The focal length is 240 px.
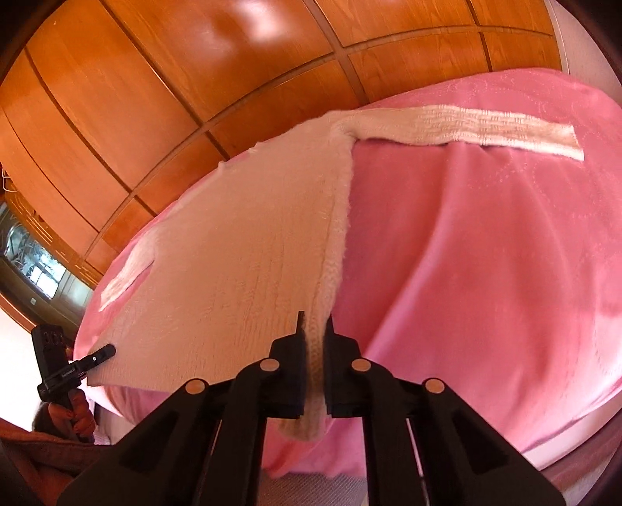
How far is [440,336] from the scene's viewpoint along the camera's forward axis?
118 millimetres

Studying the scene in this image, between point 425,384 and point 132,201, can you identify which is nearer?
point 425,384

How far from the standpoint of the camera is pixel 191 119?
0.49 metres

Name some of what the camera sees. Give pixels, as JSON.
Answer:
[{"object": "sweater", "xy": [241, 265]}]

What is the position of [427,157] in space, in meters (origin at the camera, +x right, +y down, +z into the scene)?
(0.118, -0.105, 0.203)

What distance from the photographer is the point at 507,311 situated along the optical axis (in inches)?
4.02

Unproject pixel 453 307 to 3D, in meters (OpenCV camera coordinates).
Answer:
(0.086, 0.027, 0.122)

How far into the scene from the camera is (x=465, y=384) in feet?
0.31

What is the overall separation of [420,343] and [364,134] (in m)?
0.26

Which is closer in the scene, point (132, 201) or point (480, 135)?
point (480, 135)

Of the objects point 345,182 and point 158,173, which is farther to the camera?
point 158,173

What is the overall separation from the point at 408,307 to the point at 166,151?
71.7 centimetres

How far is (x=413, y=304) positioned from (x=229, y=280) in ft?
0.51

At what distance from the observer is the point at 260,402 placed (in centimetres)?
6.3

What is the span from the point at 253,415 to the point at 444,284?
12.9cm

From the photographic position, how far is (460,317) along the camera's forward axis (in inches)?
4.61

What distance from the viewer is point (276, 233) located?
21.5 centimetres

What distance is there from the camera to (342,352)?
0.09m
